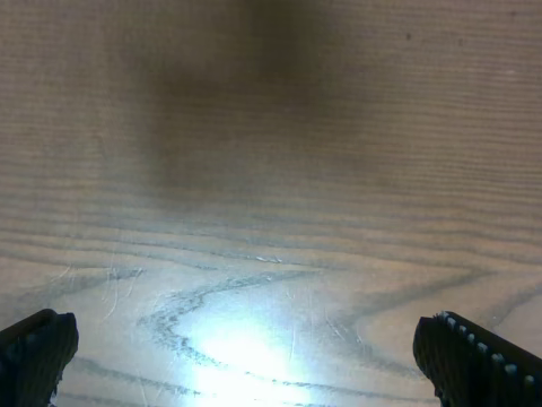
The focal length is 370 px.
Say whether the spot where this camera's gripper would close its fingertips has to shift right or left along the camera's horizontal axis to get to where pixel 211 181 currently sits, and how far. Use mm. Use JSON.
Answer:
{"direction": "left", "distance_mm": 30}

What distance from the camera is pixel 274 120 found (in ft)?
0.74

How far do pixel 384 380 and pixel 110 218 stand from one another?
0.676 ft

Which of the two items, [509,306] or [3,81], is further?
[509,306]

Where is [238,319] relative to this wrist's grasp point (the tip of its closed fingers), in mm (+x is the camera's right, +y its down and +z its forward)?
(-14, 40, 137)

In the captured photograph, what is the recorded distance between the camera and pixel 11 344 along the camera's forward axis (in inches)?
2.73

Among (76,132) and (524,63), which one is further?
(524,63)

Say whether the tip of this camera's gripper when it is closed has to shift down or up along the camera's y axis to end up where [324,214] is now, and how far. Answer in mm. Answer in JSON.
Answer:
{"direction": "up", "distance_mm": 27}

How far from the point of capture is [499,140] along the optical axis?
24.5 centimetres

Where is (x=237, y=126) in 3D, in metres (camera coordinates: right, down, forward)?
(-0.021, -0.047, 0.224)

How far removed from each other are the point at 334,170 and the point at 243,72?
8.2 centimetres

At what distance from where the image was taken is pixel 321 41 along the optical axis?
0.23 metres

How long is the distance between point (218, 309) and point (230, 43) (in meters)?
0.16

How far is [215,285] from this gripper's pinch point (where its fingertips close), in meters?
0.14

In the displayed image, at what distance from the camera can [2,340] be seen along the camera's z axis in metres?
0.07

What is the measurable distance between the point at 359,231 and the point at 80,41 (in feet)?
0.68

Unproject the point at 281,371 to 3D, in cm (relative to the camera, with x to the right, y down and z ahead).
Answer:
(0.7, 10.9, 23.8)

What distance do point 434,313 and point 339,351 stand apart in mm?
68

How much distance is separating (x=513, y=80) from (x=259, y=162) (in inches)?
6.81

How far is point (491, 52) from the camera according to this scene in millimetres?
242

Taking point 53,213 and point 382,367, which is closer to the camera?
point 53,213

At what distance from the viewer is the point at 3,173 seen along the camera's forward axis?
0.21m

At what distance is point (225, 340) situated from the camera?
23.2cm

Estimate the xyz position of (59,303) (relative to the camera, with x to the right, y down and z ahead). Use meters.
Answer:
(-0.131, 0.062, 0.218)

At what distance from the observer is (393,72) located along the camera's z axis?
0.23m
